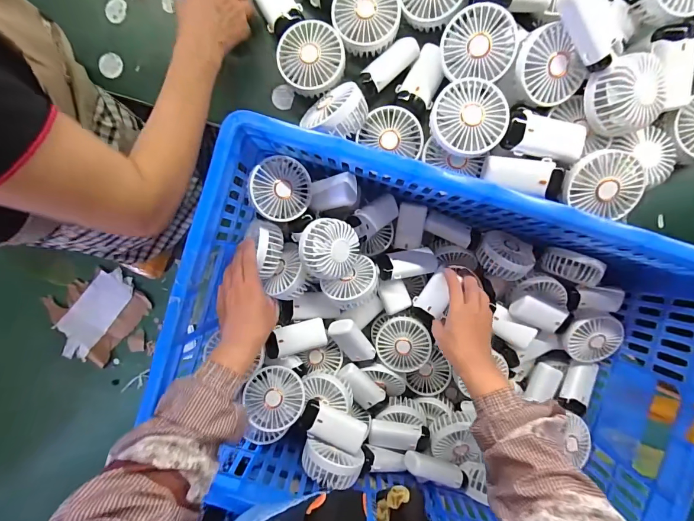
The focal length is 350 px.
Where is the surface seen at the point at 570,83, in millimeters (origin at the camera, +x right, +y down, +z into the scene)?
(271, -214, 423)

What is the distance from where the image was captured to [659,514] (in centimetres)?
41.9

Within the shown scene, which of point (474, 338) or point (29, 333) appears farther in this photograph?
point (29, 333)

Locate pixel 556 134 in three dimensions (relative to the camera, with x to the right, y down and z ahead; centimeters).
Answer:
(25.0, -15.0, 41.6)

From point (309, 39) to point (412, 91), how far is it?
14.8cm

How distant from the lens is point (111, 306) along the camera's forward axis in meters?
1.237

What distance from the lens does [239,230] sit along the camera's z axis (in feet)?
1.823

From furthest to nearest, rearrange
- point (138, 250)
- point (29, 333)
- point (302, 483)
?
point (29, 333)
point (138, 250)
point (302, 483)

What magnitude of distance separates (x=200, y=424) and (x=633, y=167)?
22.02 inches

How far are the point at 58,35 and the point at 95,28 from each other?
0.064 meters

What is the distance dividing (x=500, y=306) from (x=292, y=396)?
1.154 feet

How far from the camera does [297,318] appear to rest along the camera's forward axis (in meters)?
0.569

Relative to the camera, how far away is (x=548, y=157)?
423 mm

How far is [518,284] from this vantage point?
1.862ft

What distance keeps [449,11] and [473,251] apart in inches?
13.28

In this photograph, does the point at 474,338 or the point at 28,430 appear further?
the point at 28,430

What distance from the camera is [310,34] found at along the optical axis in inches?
17.86

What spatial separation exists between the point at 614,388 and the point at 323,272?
483 mm

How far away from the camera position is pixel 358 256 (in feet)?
1.789

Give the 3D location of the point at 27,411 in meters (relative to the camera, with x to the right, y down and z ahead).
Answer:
(-1.091, 0.515, 1.209)

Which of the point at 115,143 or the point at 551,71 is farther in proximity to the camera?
the point at 115,143

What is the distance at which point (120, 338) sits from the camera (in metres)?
1.208

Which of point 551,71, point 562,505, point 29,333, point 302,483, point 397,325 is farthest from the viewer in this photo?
point 29,333
